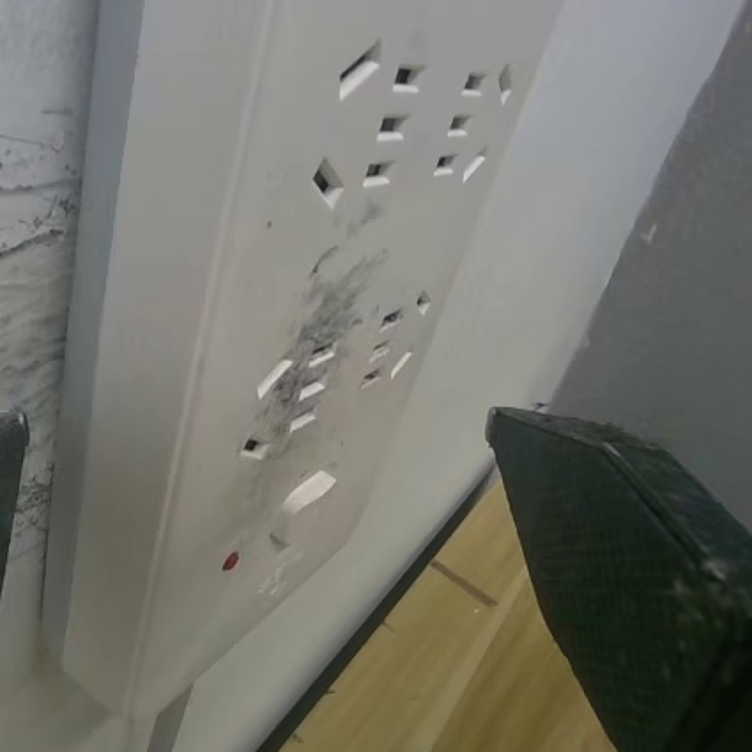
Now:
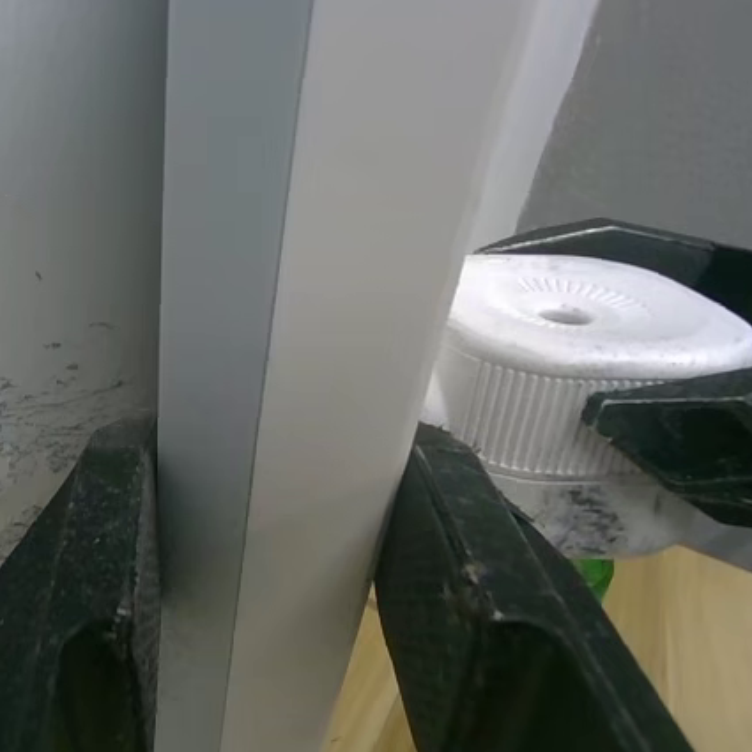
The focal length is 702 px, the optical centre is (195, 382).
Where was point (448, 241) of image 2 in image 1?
moved
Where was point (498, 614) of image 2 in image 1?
on the gripper
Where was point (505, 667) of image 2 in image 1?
on the gripper
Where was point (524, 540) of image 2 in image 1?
on the gripper
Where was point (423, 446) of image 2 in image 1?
on the gripper
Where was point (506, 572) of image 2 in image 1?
on the gripper
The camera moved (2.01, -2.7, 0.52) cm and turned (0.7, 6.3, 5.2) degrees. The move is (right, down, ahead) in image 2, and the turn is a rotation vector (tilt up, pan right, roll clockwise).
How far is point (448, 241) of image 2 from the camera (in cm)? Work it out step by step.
In image 1: it moved, so can't triangulate
Depth by eye ≈ 6.5 cm
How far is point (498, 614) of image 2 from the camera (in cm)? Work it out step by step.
In image 1: it moves with the camera, so can't triangulate
Depth by eye ≈ 6.0 cm
